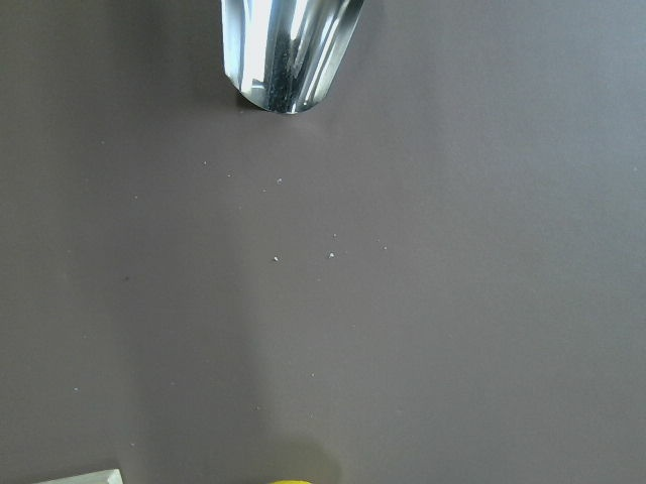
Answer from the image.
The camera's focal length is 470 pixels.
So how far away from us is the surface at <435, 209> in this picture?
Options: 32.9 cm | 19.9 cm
32.9 cm

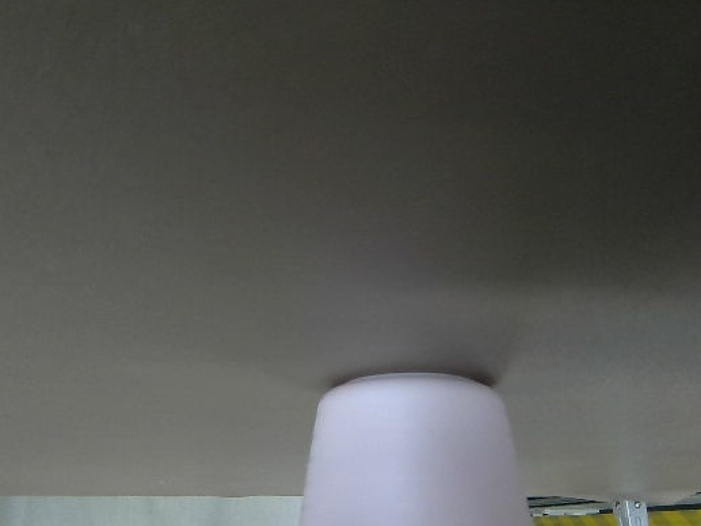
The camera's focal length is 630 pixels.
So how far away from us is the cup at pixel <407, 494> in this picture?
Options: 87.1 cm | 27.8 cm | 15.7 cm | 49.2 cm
15.7 cm

